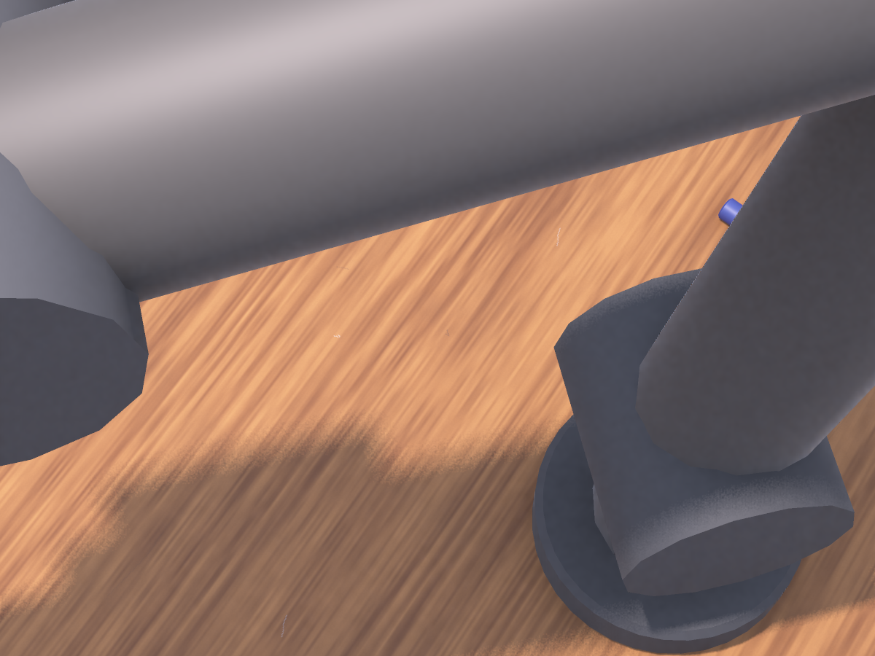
Prompt: Nearer to camera: the spot at (36, 395), or the spot at (604, 488)?
Options: the spot at (36, 395) | the spot at (604, 488)
Response: the spot at (36, 395)

Prompt: What is the distance between the spot at (825, 112) and the spot at (347, 590), measured point to point?
Options: 43.2 centimetres | 147.4 centimetres | 79.8 centimetres | 272.2 centimetres
Response: 43.2 centimetres

Prompt: Can you tell how far the spot at (347, 590) is from the camera?
Options: 87.2 centimetres | 54.8 centimetres
Response: 87.2 centimetres

Prompt: Checking: how far is the spot at (9, 241) from my camera right now?
Options: 12.4 centimetres | 22.2 centimetres | 40.0 centimetres
Response: 40.0 centimetres

Prompt: In this picture, how far from the camera is the spot at (557, 490)?
Options: 54.7 centimetres | 85.9 centimetres
Response: 85.9 centimetres

Prompt: Compare the spot at (825, 112) with the spot at (572, 447): which one is closer to the camera?
Options: the spot at (825, 112) | the spot at (572, 447)
Response: the spot at (825, 112)

Prompt: Distance from the spot at (9, 241) to the spot at (557, 490)?
Options: 10.9 centimetres | 23.4 centimetres | 50.0 centimetres
Response: 50.0 centimetres

